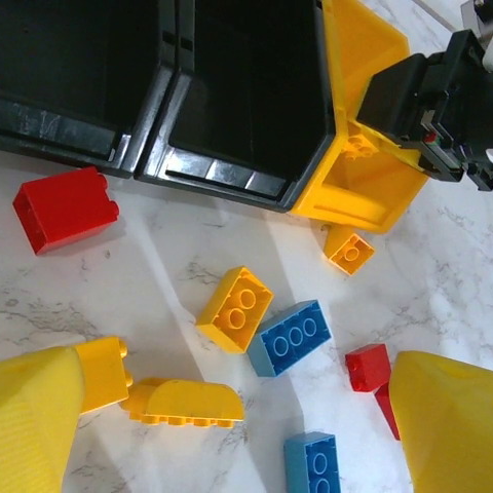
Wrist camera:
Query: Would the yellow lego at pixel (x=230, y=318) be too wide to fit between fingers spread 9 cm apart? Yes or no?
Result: No
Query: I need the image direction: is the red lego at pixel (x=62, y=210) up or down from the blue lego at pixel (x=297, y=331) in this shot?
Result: Up
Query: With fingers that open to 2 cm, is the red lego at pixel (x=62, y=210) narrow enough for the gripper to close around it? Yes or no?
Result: No
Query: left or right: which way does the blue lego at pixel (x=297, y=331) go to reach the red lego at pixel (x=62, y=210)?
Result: Left
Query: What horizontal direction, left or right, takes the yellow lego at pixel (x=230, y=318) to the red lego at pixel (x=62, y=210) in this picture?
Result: Left
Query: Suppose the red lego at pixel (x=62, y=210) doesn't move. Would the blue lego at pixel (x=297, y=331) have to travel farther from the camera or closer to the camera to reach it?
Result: Closer
